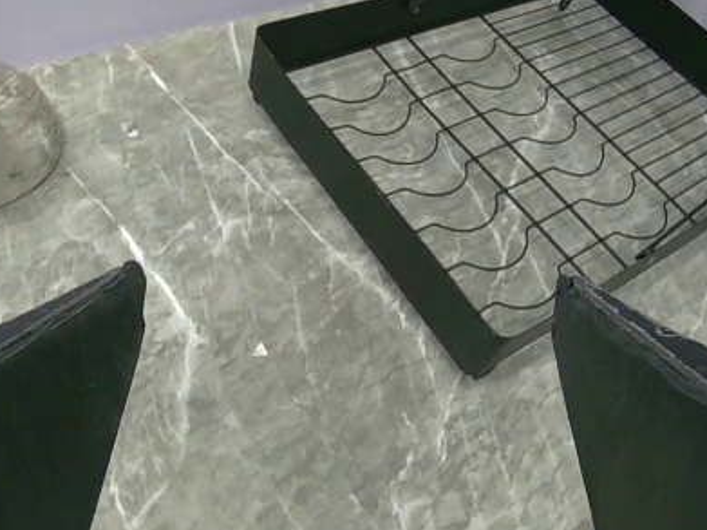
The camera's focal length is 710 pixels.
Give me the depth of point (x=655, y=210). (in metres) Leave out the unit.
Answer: 0.556
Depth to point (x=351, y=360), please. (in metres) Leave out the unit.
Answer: 0.453
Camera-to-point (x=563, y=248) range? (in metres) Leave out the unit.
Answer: 0.518
